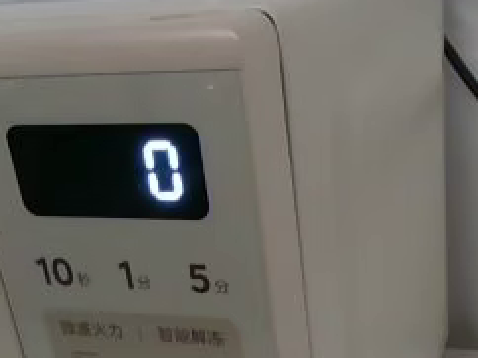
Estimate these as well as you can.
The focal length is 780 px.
Do you know how wide the display @ (123, 171) is?
2.3 cm.
Camera-to-display @ (123, 171) range?
18.7 cm.
